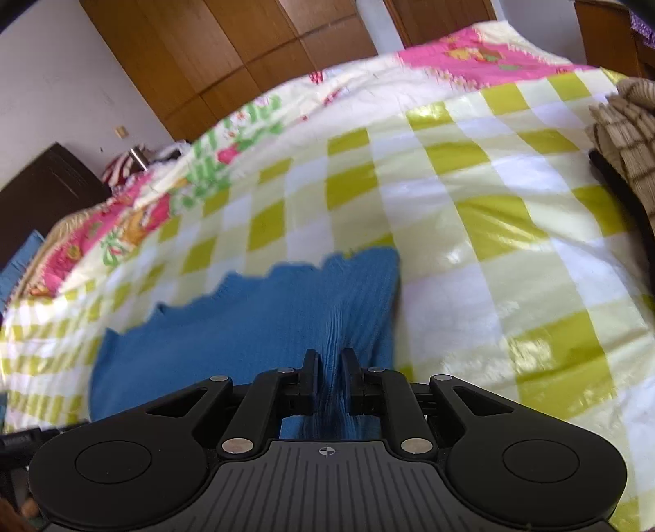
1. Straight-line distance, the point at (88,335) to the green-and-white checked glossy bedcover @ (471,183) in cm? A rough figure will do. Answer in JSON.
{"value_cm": 63}
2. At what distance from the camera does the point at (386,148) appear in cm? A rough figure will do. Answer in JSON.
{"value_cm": 32}
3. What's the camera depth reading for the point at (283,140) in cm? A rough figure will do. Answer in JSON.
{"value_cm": 43}
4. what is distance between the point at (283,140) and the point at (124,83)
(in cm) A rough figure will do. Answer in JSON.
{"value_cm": 233}
